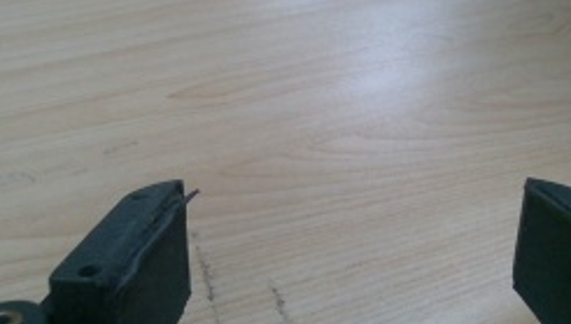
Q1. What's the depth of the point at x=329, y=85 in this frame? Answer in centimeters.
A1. 25.0 cm.

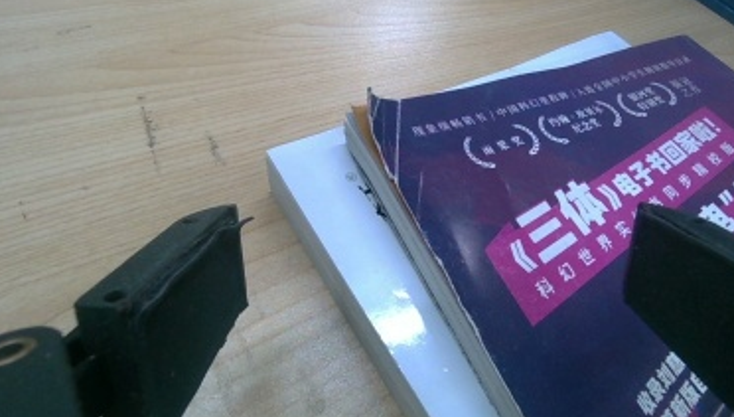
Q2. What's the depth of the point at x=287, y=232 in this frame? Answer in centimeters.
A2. 15.0 cm.

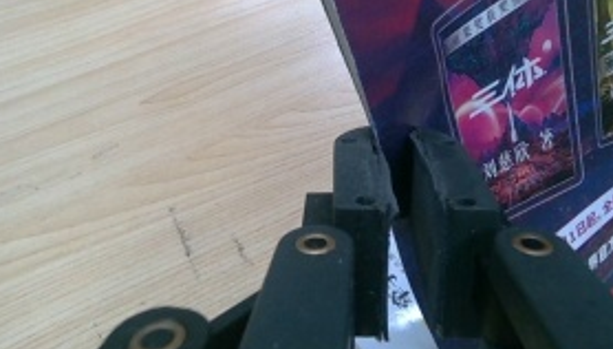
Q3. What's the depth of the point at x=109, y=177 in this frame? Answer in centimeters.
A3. 25.1 cm.

